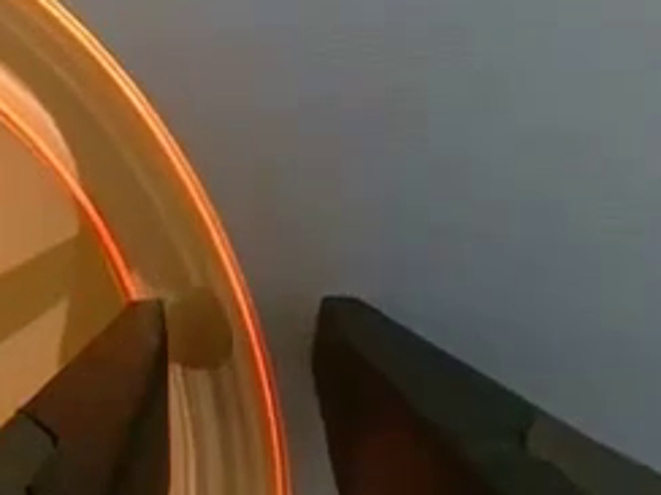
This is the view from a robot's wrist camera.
Query: How far off is point (464, 255) from whoever took this picture (inches)? Tell me briefly.
Result: Roughly 4.5 inches from the viewpoint.
Query: Does point (396, 185) or point (120, 401) sit farther from the camera? Answer in a sentence.
Result: Point (396, 185) lies farther out.
Query: Is point (402, 169) nearer than 2.7 inches to the camera or not? (Y/N)
Result: N
Query: Tell me the distance from the viewpoint to point (261, 98). [inches] Tell me briefly.
Result: Looks like 4.5 inches.
